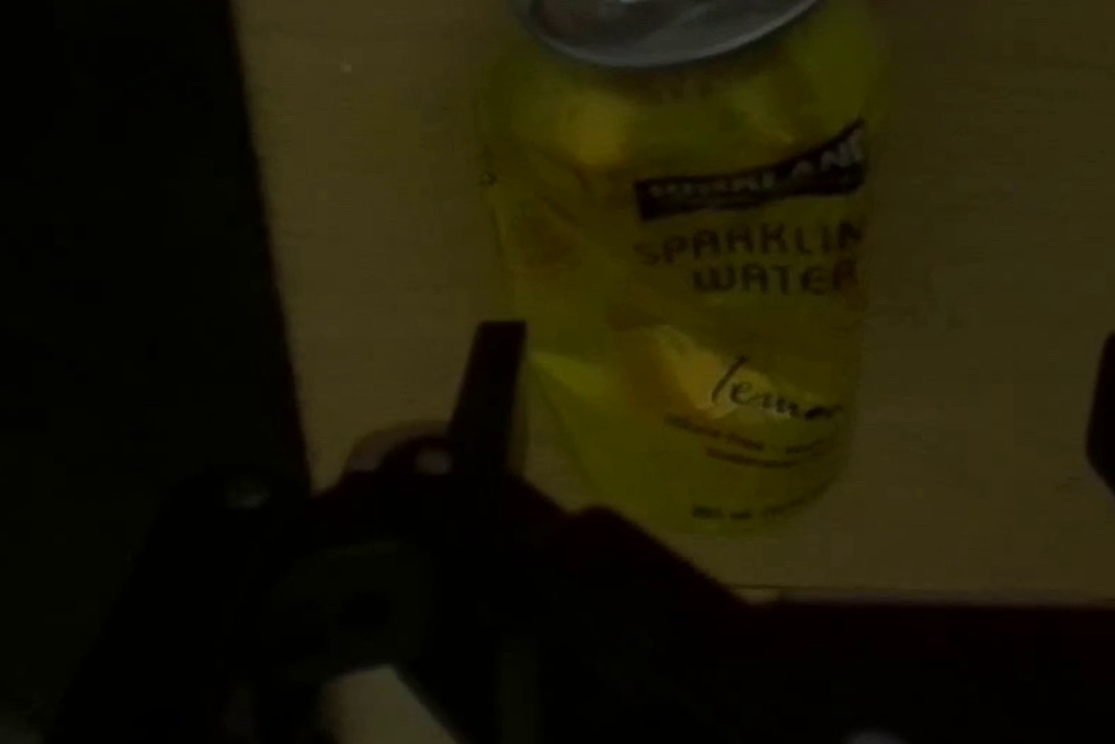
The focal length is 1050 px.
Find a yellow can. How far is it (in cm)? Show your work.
Location: (683, 223)
Edge pixels: (486, 196), (868, 219)
Apparent size = √((868 − 486)² + (219 − 196)²) = 383 px
Real size ≈ 6.6 cm
Depth = focal length × real size / apparent size = 1050 × 6.6 / 383 = 18.1 cm
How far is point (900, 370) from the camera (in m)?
0.276
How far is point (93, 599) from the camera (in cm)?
34.8
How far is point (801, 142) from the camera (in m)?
0.161
